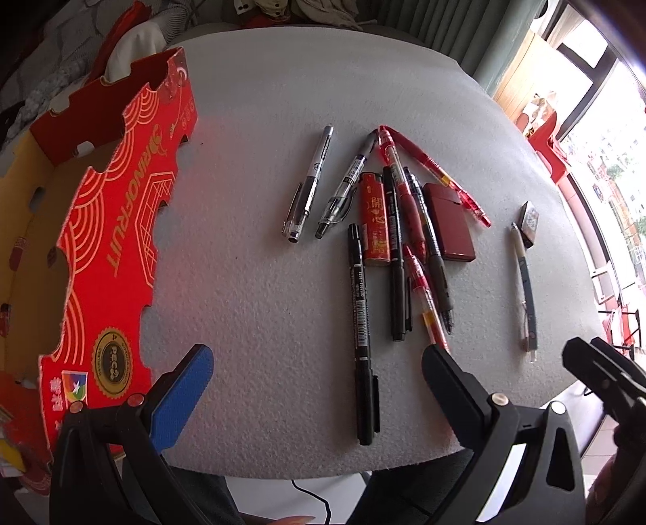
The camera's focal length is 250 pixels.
Operator: Tell me how far into the scene point <371, 410> sits, measured from the camera. [centimeters] A rough figure will do.
Robot: 13 cm
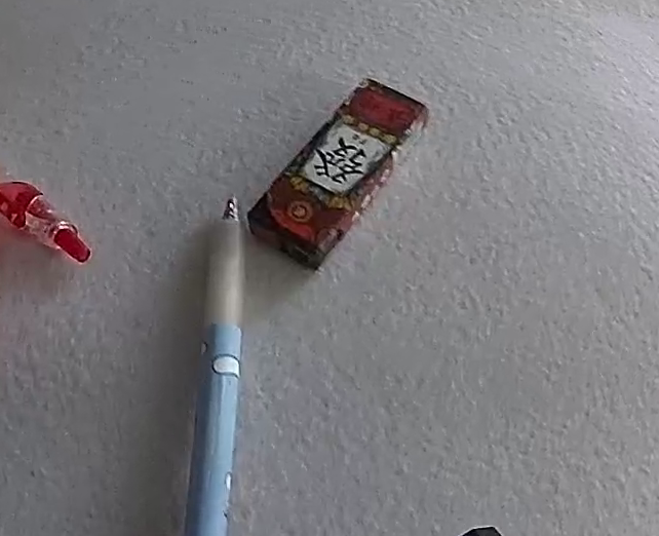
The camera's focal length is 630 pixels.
Operator: Tell me how far into the scene point <293, 80> sits, measured from the camera. [centimeters] A rough figure will do.
Robot: 21 cm
